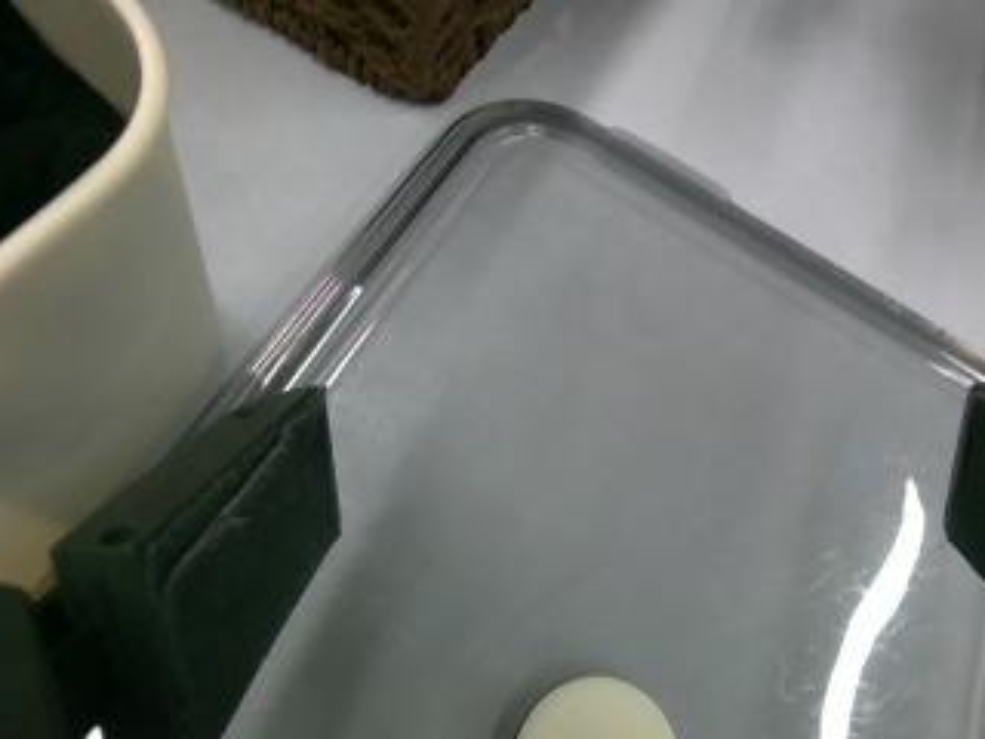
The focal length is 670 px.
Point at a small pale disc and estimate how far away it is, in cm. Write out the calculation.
Position in the image: (595, 709)
Edges: (534, 708), (660, 708)
Size in the image = 660 - 534 = 126 px
Physical size ~ 2.6 cm
Distance from the camera = focal length * physical size / size in the image = 670 * 2.6 / 126 = 13.8 cm
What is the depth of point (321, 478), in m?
0.083
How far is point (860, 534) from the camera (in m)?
0.173
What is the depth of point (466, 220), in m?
0.175
